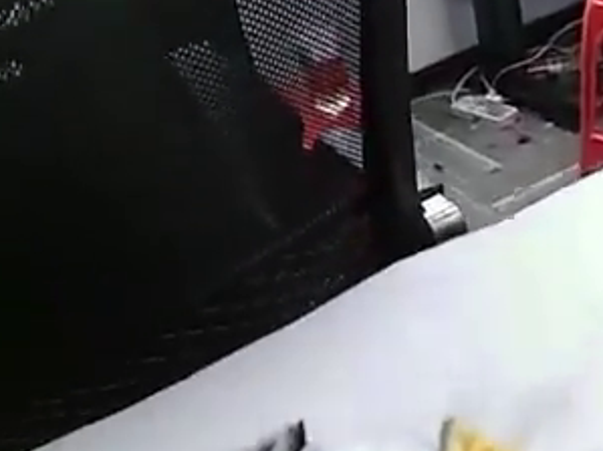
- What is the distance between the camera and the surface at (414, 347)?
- 13.5 in
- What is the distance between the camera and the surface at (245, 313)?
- 20.3 in
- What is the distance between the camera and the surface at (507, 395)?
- 12.5 in
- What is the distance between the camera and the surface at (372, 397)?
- 12.9 in
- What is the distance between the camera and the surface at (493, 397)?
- 12.5 in
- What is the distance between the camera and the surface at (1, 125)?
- 16.6 in
